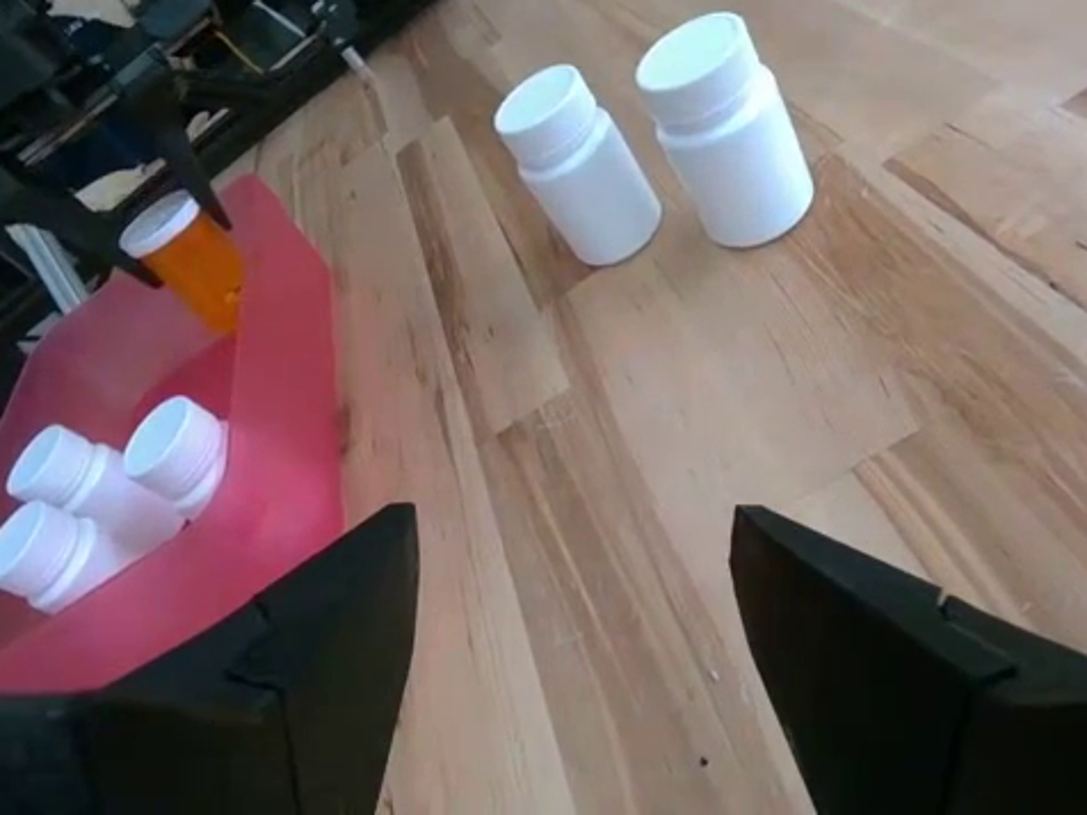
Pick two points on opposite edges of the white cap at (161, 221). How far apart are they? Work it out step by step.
Actual span ≈ 4.1 cm
Opposite edges: (126, 253), (190, 197)
Apparent span = √((190 - 126)² + (253 - 197)²) = 85 px
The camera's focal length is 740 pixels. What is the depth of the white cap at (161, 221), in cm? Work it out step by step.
Depth = focal length × actual span / apparent span = 740 × 4.1 / 85 = 35.7 cm
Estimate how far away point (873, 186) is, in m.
0.25
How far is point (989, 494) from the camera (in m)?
0.18
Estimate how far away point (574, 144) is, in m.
0.27
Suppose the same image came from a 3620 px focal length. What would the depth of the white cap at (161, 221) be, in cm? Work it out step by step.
Depth = focal length × actual span / apparent span = 3620 × 4.1 / 85 = 174.6 cm
